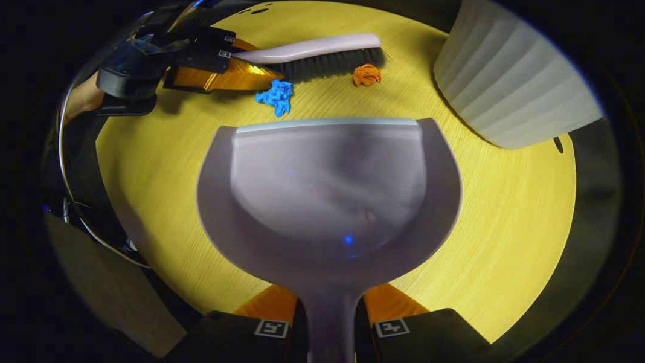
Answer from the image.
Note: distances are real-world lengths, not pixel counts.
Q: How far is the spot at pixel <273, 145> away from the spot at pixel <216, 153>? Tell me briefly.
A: My estimate is 6 cm.
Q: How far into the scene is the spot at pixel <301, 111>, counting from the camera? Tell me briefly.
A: The camera is 21 cm from the spot at pixel <301, 111>.
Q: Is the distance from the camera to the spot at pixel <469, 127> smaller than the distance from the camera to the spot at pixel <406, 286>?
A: No.
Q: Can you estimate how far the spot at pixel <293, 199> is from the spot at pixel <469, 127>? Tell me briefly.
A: Estimated: 24 cm.
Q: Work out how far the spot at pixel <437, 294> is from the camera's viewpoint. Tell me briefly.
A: The camera is 15 cm from the spot at pixel <437, 294>.
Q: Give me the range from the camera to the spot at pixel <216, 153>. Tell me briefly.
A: 16 cm, roughly.
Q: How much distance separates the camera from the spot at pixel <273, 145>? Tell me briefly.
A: Approximately 18 cm.
